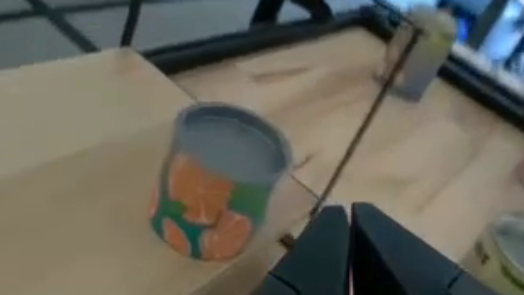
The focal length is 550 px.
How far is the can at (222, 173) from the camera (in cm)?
29.6
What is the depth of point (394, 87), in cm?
65.3
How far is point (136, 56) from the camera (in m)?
0.421
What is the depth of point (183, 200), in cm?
27.1
